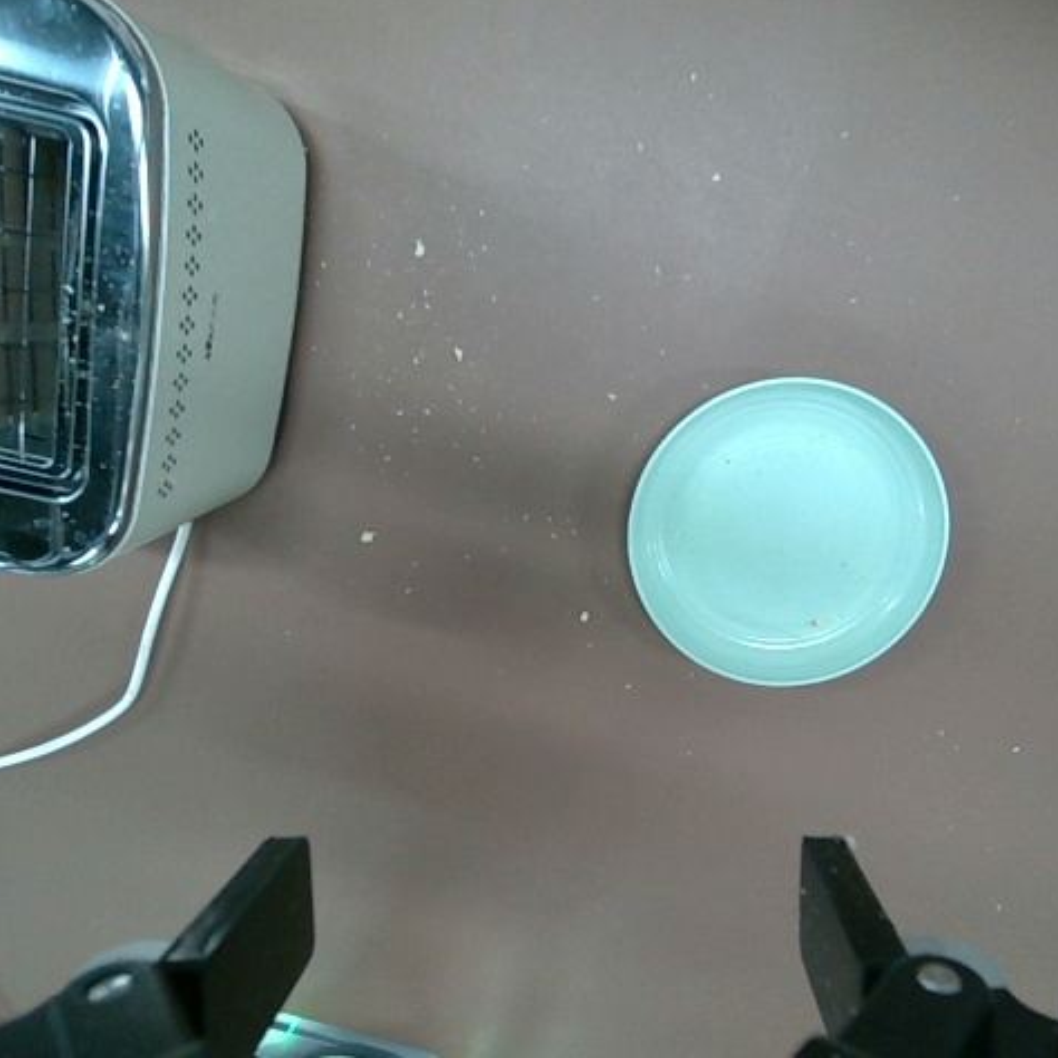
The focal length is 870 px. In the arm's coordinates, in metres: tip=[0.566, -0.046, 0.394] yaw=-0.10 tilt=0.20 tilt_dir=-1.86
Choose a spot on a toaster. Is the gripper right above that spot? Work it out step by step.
Toaster: pixel (101, 188)
Where the gripper would land: (618, 453)
Error right in the picture ~ -0.197 m
Error up in the picture ~ 0.144 m
Picture right, in the arm's axes = (cos(yaw), sin(yaw)) = (cos(-0.10), sin(-0.10)) = (0.995, -0.100)
Picture up, in the arm's axes = (-sin(yaw), cos(yaw)) = (0.100, 0.995)
Move = error right * picture right + error up * picture up = -0.197 * (0.995, -0.100) + 0.144 * (0.100, 0.995) = (-0.182, 0.163) m
New position = tip + move = (0.566, -0.046) + (-0.182, 0.163) = (0.384, 0.117) m
Distance to move = sqrt((-0.182)**2 + 0.163**2) = 0.244 m
Lined up (within 0.02 m)? 0.244 >= 0.02, so no
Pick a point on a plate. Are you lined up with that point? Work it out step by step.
Plate: pixel (791, 523)
Where the gripper would land: (618, 453)
Error right in the picture ~ 0.110 m
Error up in the picture ~ -0.046 m
Picture right, in the arm's axes = (cos(yaw), sin(yaw)) = (cos(-0.10), sin(-0.10)) = (0.995, -0.100)
Picture up, in the arm's axes = (-sin(yaw), cos(yaw)) = (0.100, 0.995)
Move = error right * picture right + error up * picture up = 0.110 * (0.995, -0.100) + (-0.046) * (0.100, 0.995) = (0.105, -0.057) m
New position = tip + move = (0.566, -0.046) + (0.105, -0.057) = (0.671, -0.103) m
Distance to move = sqrt(0.105**2 + (-0.057)**2) = 0.119 m
Lined up (within 0.02 m)? 0.119 >= 0.02, so no
